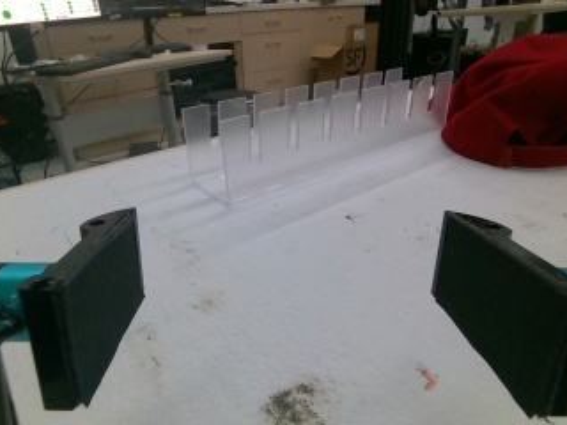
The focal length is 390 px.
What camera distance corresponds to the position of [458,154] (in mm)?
398

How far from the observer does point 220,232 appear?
0.272m

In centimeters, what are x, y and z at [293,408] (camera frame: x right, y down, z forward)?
(0.4, 7.7, 15.1)

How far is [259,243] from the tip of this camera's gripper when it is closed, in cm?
14.6

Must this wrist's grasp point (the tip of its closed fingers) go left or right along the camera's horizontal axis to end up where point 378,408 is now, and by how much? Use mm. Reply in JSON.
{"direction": "right", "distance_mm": 37}

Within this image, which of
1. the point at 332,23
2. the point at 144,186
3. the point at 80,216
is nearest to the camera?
the point at 80,216

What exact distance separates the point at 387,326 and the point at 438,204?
145 mm

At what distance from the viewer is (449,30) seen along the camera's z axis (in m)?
2.784

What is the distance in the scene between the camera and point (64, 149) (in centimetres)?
164.5

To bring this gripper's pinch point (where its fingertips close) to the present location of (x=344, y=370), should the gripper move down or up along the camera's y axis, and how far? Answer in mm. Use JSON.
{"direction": "down", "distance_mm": 60}

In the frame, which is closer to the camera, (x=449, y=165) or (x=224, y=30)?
(x=449, y=165)

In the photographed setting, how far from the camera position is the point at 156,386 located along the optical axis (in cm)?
15.9

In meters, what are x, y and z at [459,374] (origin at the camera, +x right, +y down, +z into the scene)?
(0.072, 0.067, 0.164)

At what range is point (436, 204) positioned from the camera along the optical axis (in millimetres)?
303

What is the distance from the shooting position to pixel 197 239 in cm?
26.3

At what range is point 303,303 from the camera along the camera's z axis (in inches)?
8.04

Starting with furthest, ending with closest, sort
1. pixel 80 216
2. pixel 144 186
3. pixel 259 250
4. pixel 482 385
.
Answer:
1. pixel 144 186
2. pixel 80 216
3. pixel 259 250
4. pixel 482 385

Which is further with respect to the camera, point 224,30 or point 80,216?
point 224,30

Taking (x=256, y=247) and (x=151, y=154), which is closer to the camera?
(x=256, y=247)

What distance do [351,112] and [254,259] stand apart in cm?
18.4

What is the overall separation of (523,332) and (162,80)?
83.13 inches

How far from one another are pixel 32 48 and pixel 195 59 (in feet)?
2.173

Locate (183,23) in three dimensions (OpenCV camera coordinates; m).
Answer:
(-0.644, -1.210, 2.411)

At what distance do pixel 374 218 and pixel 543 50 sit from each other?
0.894 feet

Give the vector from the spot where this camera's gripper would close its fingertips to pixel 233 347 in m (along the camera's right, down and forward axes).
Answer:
(-0.023, 0.056, 0.064)

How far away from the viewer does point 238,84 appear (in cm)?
281.9

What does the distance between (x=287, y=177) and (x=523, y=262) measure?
10.75 inches
